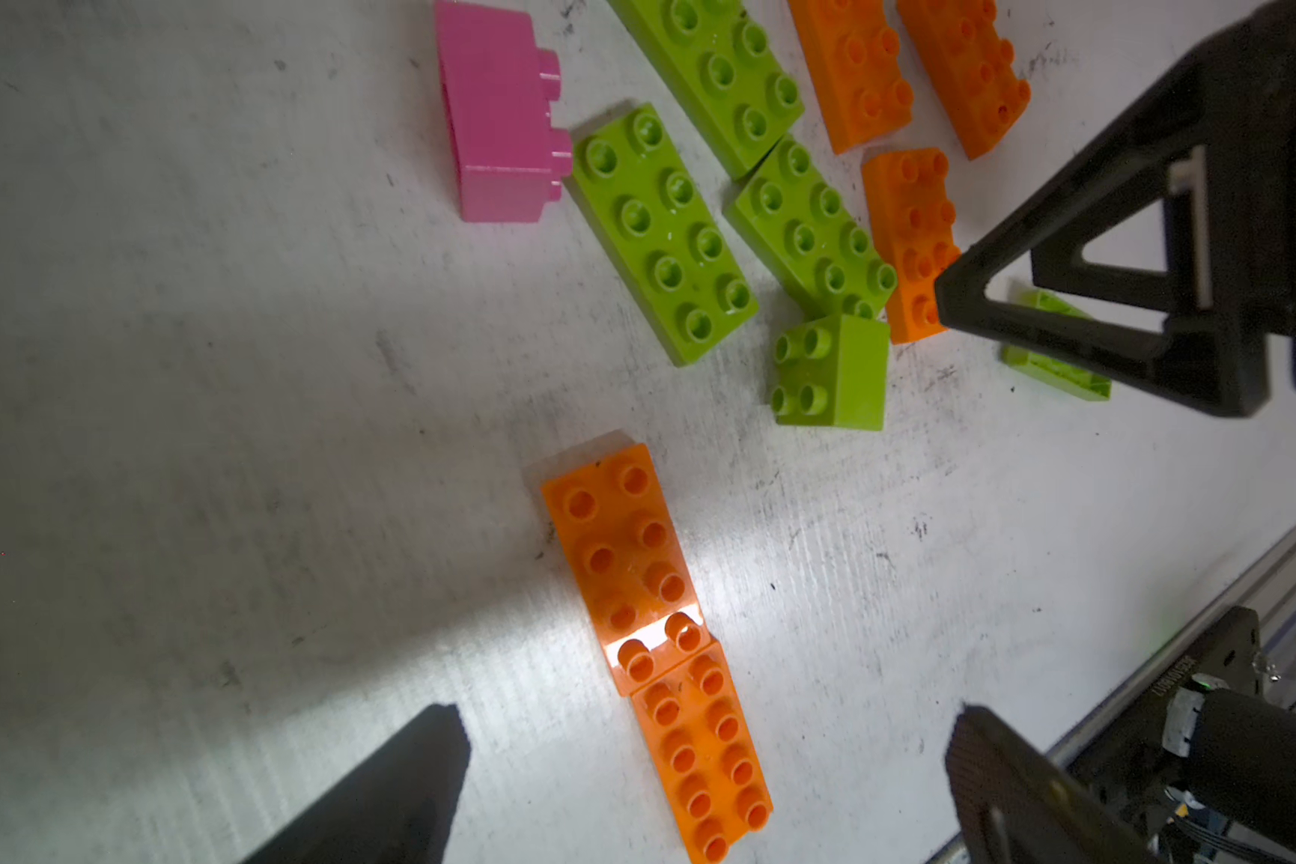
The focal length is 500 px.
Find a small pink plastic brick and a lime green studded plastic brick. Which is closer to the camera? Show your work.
Small pink plastic brick: at (502, 117), depth ≈ 10.6 cm
Lime green studded plastic brick: at (663, 234), depth ≈ 14.4 cm
Comparison: 10.6 < 14.4
Answer: small pink plastic brick
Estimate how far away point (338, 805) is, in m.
0.069
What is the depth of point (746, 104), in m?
0.152
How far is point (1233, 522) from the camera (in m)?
0.325
